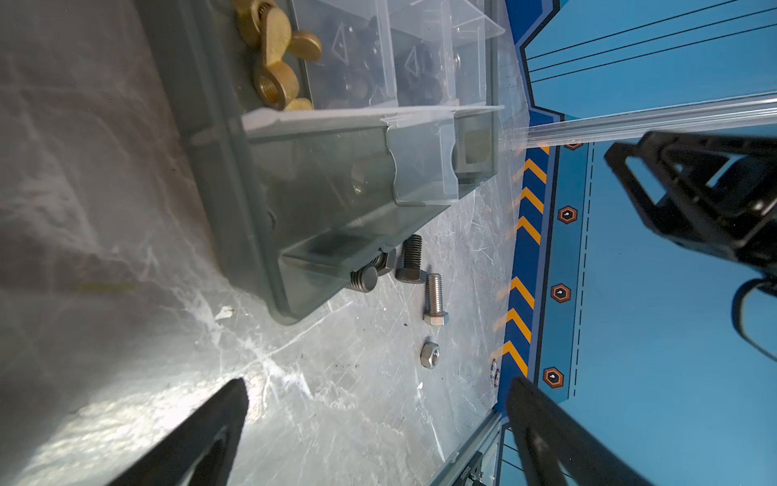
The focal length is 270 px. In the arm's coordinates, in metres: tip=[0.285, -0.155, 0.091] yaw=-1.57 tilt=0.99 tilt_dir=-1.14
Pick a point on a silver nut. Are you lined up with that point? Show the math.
Silver nut: at (430, 351)
Going straight down, the gripper lands at: (250, 334)
Error right in the picture ≈ 0.193 m
Error up in the picture ≈ -0.088 m
Picture right, in the arm's axes = (cos(yaw), sin(yaw)) = (cos(-1.57), sin(-1.57)) = (0.001, -1.000)
Picture up, in the arm's axes = (-sin(yaw), cos(yaw)) = (1.000, 0.001)
Move = error right · picture right + error up · picture up = 0.193 · (0.001, -1.000) + (-0.088) · (1.000, 0.001) = (-0.088, -0.193) m
Goal = tip + move = (0.285, -0.155) + (-0.088, -0.193) = (0.197, -0.348) m
Length of the move = √((-0.088)² + (-0.193)²) = 0.212 m
Lined up (within 0.02 m)? 0.212 ≥ 0.02, so no
